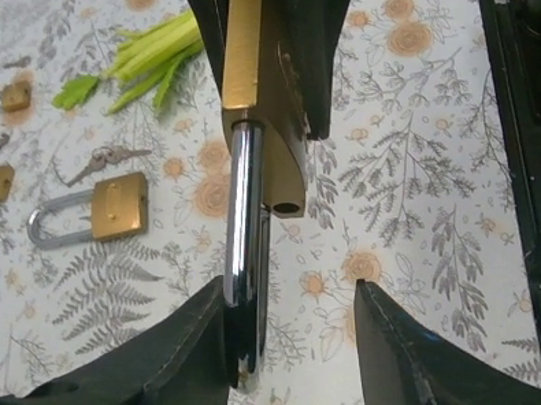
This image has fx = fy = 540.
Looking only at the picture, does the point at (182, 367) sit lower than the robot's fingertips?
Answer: Yes
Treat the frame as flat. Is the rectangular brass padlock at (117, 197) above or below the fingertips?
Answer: Above
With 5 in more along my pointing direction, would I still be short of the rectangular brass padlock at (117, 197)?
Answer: Yes
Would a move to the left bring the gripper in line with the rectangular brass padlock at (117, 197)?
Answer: Yes
